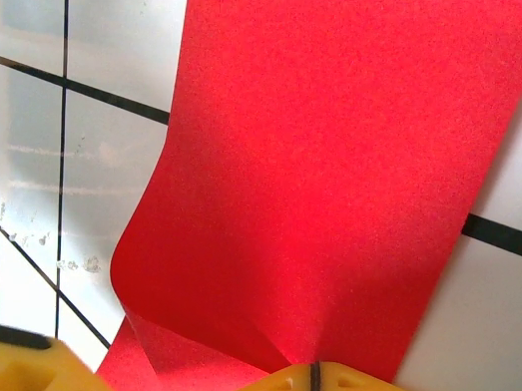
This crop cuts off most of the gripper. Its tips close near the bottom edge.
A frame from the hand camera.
> How far above or below the gripper's pointing line does the red sheet at pixel (338, 124) sit in the in-hand camera?
a: up: 5.7 centimeters b: down: 5.7 centimeters
a
> how much to nudge the hand left or right for the red sheet at pixel (338, 124)
(Unit: centimetres)
right: 0.4 centimeters
> How far is the red sheet at pixel (338, 124) beyond where the jaws currently end, along the gripper axis in centimetres?
1.7 centimeters
